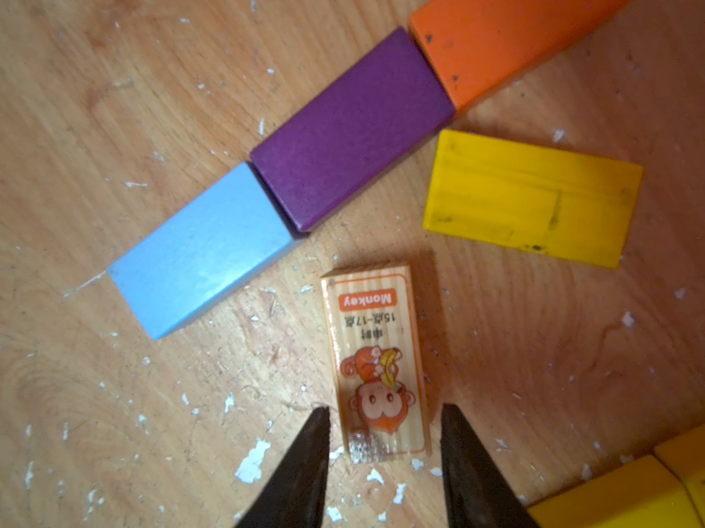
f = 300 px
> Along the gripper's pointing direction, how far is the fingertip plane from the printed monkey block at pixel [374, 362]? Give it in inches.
0.4 in.
